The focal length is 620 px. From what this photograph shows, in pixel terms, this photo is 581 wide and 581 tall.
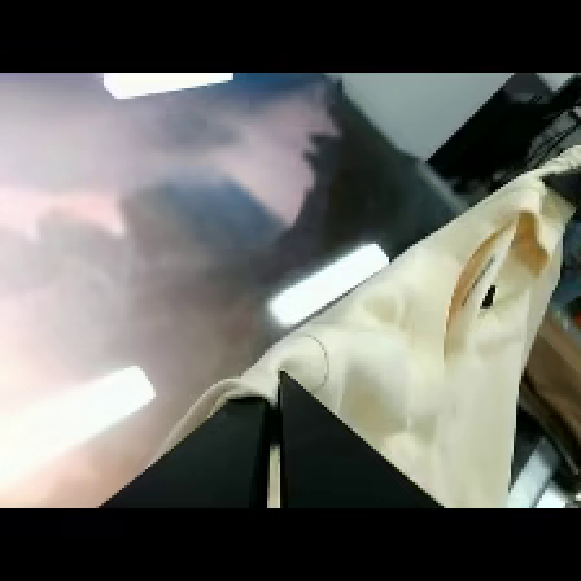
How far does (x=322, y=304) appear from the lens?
32.87 inches

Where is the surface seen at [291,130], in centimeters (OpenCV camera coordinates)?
(3.4, -27.8, 102.0)

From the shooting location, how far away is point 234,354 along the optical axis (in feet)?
2.30

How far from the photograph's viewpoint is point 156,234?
750 mm

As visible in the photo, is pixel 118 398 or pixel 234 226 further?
pixel 234 226

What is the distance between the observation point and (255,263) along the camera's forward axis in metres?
0.81

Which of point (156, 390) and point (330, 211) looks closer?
point (156, 390)

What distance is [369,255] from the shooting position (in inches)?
37.13

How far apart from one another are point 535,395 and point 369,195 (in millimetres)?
405

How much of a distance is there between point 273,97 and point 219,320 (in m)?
0.49

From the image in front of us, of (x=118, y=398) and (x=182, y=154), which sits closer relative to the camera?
(x=118, y=398)

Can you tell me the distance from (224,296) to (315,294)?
14.7 cm

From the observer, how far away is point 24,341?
23.28 inches

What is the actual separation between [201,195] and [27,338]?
1.057ft

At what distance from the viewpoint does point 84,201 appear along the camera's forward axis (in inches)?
28.41

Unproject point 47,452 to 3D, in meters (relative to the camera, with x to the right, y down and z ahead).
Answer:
(-0.190, 0.130, 0.532)

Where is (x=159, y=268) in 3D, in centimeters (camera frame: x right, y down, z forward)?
(-12.9, -3.7, 72.4)

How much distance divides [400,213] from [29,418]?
2.344ft

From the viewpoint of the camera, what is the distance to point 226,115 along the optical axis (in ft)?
3.12

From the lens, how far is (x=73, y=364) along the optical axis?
0.60m

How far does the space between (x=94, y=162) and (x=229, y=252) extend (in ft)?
0.65
